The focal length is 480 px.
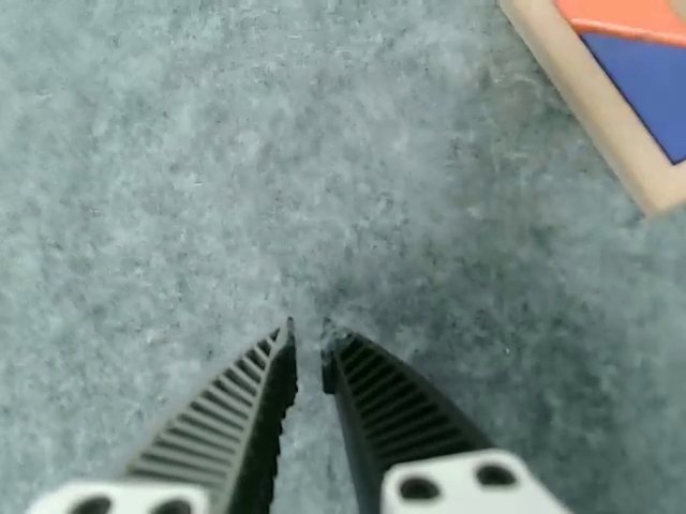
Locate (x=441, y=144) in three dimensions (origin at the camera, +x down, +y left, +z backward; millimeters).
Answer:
(-37, -32, -153)

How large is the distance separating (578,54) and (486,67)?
0.087ft

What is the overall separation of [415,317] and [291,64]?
0.099 metres

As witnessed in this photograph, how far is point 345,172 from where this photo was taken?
158 mm

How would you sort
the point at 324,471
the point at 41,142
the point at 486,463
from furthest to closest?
the point at 41,142
the point at 324,471
the point at 486,463

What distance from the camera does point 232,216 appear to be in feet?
0.533

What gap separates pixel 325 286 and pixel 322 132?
53 millimetres

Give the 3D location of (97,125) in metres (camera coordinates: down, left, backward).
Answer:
(-0.051, 0.092, -0.184)

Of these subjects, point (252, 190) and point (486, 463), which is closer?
point (486, 463)

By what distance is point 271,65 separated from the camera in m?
0.173

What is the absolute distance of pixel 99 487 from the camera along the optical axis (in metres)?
0.071

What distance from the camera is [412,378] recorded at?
0.335 feet

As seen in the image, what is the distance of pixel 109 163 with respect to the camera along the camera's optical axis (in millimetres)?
178

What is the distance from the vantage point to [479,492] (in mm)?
70

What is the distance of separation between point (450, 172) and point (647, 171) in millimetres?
53

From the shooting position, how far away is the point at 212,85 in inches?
6.97

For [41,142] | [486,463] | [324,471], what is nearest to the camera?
[486,463]

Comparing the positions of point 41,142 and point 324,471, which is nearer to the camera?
point 324,471

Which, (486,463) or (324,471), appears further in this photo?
(324,471)

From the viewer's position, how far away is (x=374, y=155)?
0.157 meters

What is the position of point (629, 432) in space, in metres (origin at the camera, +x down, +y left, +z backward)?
(0.044, -0.074, -0.125)

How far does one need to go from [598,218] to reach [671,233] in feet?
0.061

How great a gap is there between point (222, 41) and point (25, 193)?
0.094 meters
